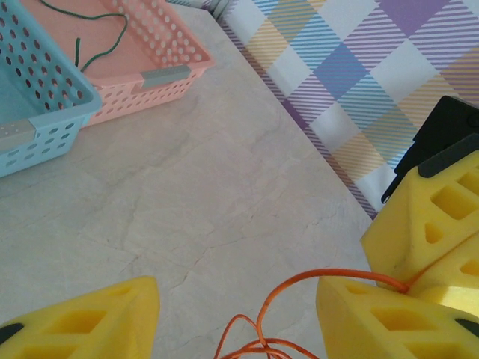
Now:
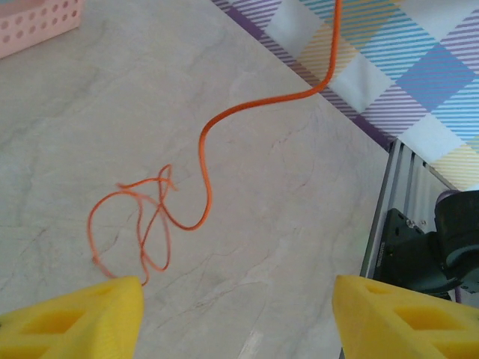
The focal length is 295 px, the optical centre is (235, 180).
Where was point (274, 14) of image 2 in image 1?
[320, 114]
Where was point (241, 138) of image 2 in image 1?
[284, 214]
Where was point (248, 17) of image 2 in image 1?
[297, 111]
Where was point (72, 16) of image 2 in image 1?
[181, 91]
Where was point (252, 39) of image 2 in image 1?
[300, 131]
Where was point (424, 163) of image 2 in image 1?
hidden
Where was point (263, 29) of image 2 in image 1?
[308, 123]
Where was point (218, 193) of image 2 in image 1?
[262, 258]
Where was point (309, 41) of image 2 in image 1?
[345, 142]
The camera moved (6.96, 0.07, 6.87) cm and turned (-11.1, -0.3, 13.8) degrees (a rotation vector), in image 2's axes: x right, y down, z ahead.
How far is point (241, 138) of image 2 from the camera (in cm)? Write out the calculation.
Same point in image 1: (284, 214)
Lens distortion: small
With the camera's turn undone = (284, 214) rotated by (11.1, 0.3, -13.8) degrees = (285, 144)
Shift in x = 285 - 241 = 44 px
Pixels from centre = 285 - 235 = 50 px
Depth = (focal length * move right - pixels from centre * move ahead) / shift = (295 * 6.96 - 50 * 6.87) / 44 = (2053.2 - 343.5) / 44 = 1709.7 / 44 = 38.9 cm
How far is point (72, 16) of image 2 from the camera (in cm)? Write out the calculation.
Same point in image 1: (181, 91)
Lens distortion: small
With the camera's turn undone = (181, 91) rotated by (11.1, 0.3, -13.8) degrees = (150, 42)
Shift in x = 150 - 72 = 78 px
Pixels from centre = 150 - 235 = -85 px
Depth = (focal length * move right - pixels from centre * move ahead) / shift = (295 * 6.96 - (-85) * 6.87) / 78 = (2053.2 - (-583.95)) / 78 = 2637.15 / 78 = 33.8 cm
